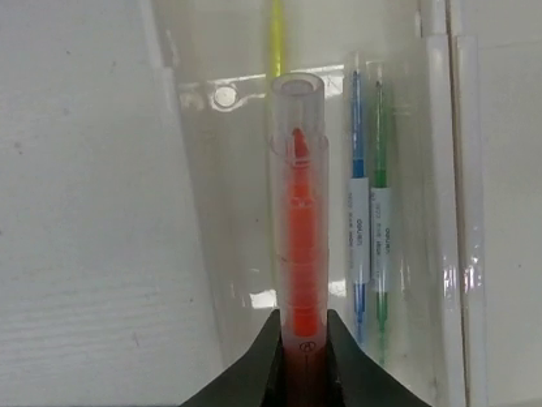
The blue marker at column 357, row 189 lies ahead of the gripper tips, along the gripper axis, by 8.3 centimetres.
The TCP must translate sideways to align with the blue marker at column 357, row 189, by 2.2 centimetres right.
